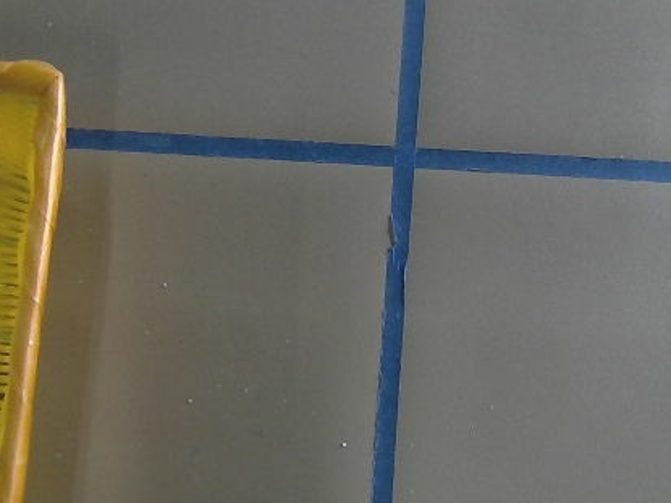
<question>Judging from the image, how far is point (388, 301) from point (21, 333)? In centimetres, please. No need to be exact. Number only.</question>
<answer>16</answer>
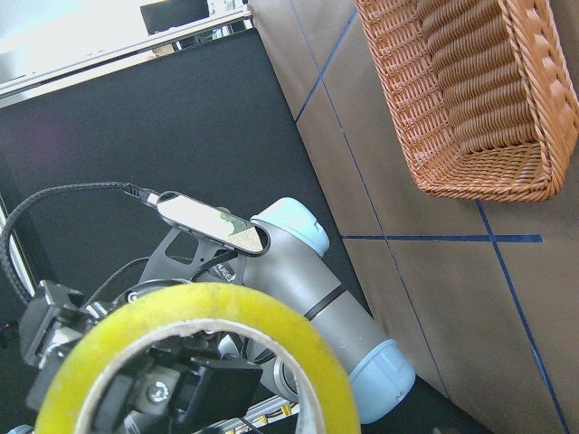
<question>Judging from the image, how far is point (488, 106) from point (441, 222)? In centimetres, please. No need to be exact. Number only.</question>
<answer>26</answer>
